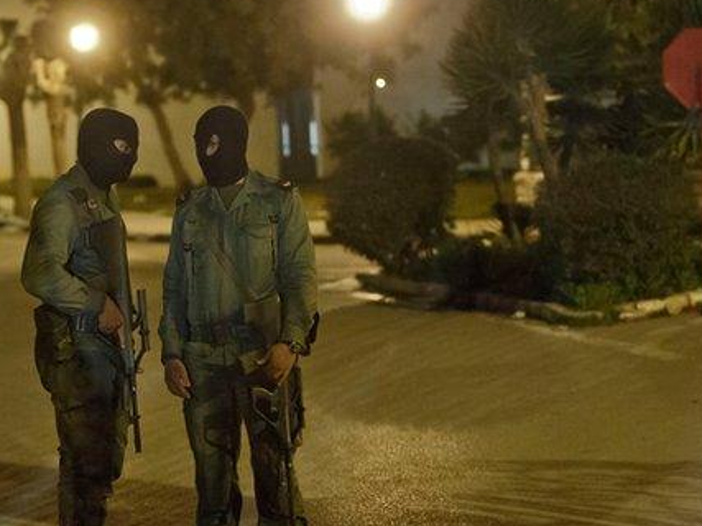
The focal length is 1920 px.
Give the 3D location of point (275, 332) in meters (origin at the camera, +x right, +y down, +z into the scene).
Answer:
(-0.27, 0.25, 6.91)

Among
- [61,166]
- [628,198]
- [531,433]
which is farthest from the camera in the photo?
[61,166]

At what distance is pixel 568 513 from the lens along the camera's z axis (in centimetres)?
850

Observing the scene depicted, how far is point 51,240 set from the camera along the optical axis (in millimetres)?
7029

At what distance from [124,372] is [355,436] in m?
3.90

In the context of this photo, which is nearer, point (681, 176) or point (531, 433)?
point (531, 433)

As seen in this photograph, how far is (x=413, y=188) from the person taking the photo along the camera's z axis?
18.9 meters

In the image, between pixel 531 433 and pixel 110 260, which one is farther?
pixel 531 433

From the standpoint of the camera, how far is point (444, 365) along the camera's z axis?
13.7 m

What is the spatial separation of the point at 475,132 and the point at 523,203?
2.67 metres

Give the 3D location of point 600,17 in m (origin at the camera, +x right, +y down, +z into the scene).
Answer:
(2.63, -2.59, 20.25)

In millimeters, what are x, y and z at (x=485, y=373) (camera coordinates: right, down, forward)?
(927, 763, 13215)

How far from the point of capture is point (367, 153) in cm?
1917

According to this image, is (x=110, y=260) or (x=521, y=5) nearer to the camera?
(x=110, y=260)

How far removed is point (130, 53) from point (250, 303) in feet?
118

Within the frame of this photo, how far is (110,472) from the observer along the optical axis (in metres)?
7.18

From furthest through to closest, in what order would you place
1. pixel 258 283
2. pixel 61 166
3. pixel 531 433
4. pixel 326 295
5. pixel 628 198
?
pixel 61 166
pixel 326 295
pixel 628 198
pixel 531 433
pixel 258 283

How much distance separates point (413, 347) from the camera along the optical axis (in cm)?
1478

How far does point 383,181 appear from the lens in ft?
62.4

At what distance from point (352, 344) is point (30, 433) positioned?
428 centimetres

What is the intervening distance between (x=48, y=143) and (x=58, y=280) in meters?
51.3

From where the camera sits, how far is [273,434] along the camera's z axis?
6.94m

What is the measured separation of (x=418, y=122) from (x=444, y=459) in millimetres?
28185
